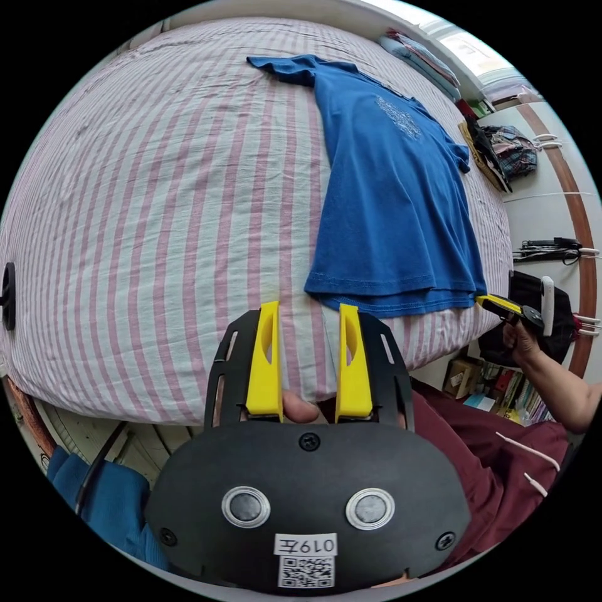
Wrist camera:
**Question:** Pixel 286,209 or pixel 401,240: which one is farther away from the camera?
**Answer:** Pixel 401,240.

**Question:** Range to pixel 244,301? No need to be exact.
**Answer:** Roughly 23 centimetres.

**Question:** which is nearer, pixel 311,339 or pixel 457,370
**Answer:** Pixel 311,339.

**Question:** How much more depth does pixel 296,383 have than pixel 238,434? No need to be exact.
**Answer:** Roughly 21 centimetres.

